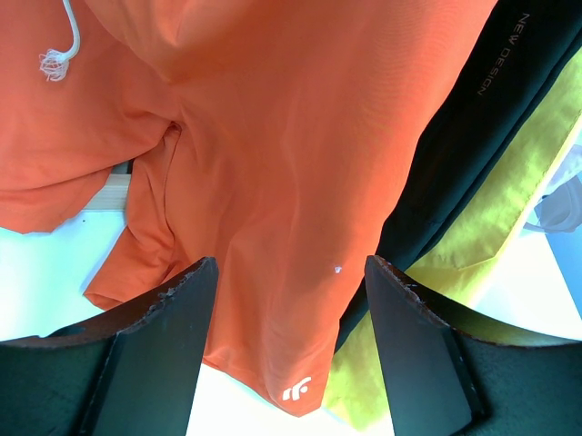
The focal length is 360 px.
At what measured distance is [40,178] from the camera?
0.361 meters

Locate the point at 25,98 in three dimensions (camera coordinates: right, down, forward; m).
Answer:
(-0.277, -0.126, 0.379)

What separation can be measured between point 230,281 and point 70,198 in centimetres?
20.1

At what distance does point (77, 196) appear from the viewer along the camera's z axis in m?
0.380

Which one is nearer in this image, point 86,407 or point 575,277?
point 86,407

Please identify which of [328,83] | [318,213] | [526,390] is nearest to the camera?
[526,390]

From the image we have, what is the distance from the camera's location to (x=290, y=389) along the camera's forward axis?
0.331 m

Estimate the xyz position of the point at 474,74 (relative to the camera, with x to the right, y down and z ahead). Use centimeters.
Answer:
(9.3, -7.1, 17.4)

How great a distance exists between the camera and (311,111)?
0.179 metres

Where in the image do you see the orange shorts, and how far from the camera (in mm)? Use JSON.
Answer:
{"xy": [300, 136], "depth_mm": 191}

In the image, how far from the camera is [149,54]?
0.221 metres

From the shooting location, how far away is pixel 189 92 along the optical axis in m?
0.263

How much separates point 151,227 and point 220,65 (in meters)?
0.230

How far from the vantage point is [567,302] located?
2.381ft

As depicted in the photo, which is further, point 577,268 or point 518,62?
point 577,268

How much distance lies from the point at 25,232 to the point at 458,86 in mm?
409

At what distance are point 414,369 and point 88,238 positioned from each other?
397 mm

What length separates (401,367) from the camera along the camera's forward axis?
3.91 inches
